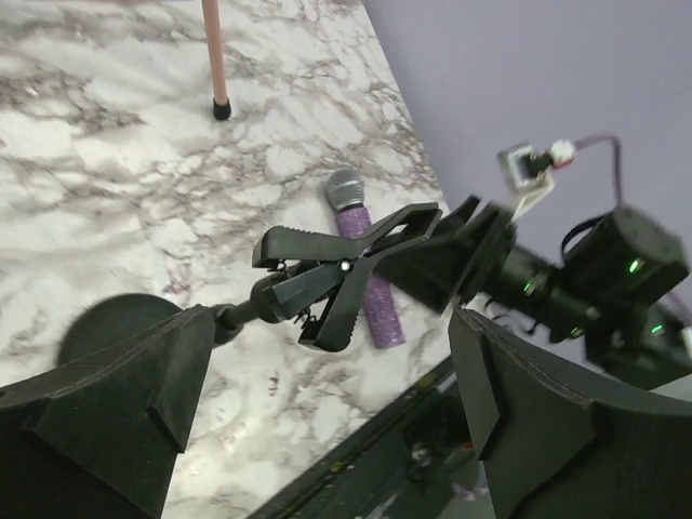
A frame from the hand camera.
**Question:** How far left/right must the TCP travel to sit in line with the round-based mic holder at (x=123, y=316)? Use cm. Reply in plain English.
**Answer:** Lining my fingers up with the round-based mic holder at (x=123, y=316) takes a sideways move of 17.1 centimetres to the left.

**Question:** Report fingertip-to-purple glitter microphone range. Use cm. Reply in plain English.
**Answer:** The purple glitter microphone is located 41.4 centimetres from the end effector's fingertips.

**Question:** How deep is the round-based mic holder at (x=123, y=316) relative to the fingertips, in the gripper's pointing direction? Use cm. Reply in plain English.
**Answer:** The remaining forward travel before the fingers are even with the round-based mic holder at (x=123, y=316) is 10.1 centimetres.

